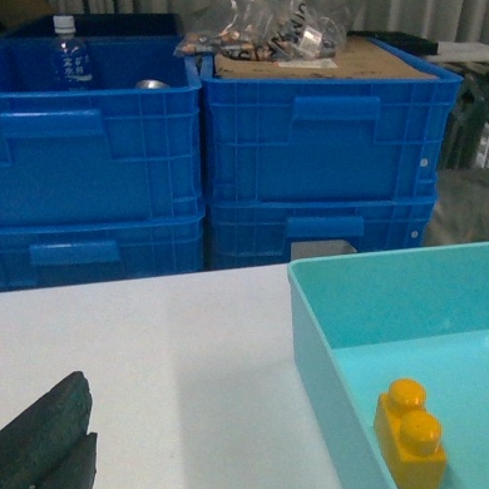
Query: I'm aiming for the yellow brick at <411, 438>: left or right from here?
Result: Right
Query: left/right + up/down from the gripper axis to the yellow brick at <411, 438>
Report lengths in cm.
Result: 9.2 cm right, then 19.3 cm down
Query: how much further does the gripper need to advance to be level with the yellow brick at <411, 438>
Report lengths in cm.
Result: 14.9 cm
